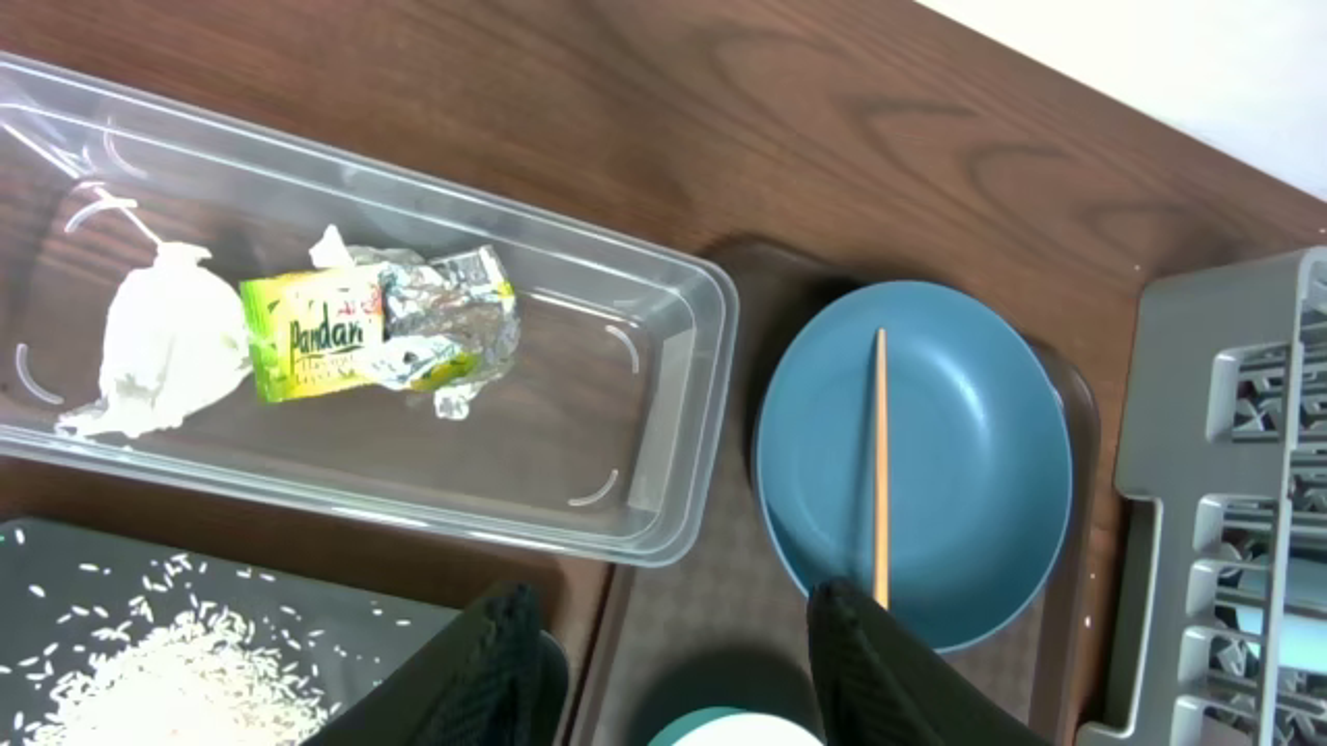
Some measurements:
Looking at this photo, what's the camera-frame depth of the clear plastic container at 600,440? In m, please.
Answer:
Approximately 0.368 m.
